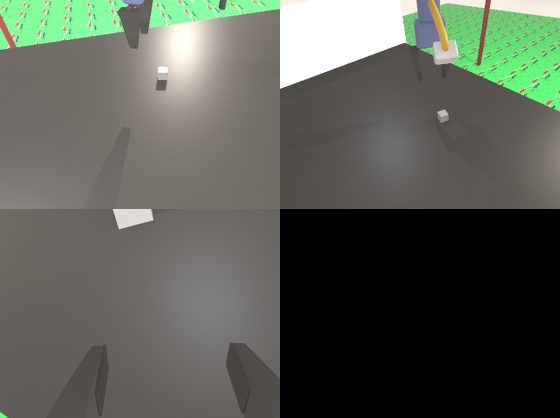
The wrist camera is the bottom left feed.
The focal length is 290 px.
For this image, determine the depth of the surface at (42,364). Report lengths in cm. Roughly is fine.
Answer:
The camera is 32 centimetres from the surface at (42,364).
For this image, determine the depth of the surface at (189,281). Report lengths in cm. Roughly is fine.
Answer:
The camera is 26 centimetres from the surface at (189,281).
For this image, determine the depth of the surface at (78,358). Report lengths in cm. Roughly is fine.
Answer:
The camera is 31 centimetres from the surface at (78,358).
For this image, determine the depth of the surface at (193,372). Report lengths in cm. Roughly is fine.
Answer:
The camera is 32 centimetres from the surface at (193,372).
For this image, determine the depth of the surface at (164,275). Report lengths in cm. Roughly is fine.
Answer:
The camera is 26 centimetres from the surface at (164,275).
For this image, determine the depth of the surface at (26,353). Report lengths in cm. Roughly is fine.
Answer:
The camera is 31 centimetres from the surface at (26,353).
